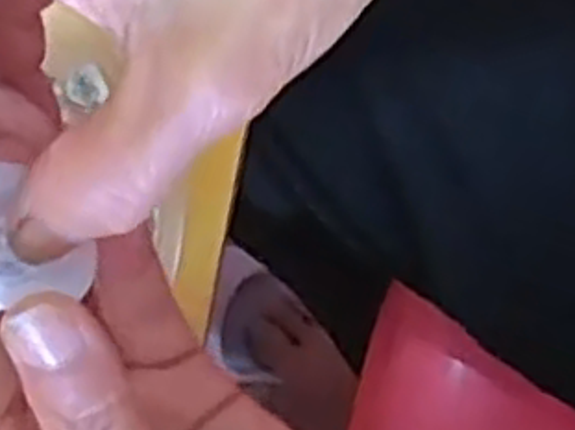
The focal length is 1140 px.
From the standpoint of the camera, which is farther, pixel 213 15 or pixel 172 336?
pixel 172 336

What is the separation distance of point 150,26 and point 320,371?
0.644 metres

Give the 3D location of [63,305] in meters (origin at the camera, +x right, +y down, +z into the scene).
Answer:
(-0.040, 0.016, 0.206)

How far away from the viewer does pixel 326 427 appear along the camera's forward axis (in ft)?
2.692

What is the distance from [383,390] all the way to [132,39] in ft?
1.162

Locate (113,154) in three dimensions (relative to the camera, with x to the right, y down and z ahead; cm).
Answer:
(-2.9, -1.0, 19.1)

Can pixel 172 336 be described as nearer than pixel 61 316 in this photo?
No

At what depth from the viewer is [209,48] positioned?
18.7 centimetres

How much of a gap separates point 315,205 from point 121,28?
11.16 inches

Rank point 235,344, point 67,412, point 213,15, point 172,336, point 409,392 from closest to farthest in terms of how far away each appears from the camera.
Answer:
1. point 213,15
2. point 67,412
3. point 172,336
4. point 409,392
5. point 235,344

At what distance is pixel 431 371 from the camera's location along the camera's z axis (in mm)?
520

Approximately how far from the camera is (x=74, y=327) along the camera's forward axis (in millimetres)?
205

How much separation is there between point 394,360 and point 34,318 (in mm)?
336

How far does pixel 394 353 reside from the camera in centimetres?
52.2

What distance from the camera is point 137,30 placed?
189 millimetres

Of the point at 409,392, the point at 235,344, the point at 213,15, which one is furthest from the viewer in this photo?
the point at 235,344

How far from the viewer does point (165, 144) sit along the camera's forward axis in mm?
190

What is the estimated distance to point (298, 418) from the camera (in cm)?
82.2

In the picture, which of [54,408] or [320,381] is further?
[320,381]

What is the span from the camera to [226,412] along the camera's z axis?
256mm

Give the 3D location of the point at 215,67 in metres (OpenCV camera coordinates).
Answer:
(-0.012, -0.024, 0.188)
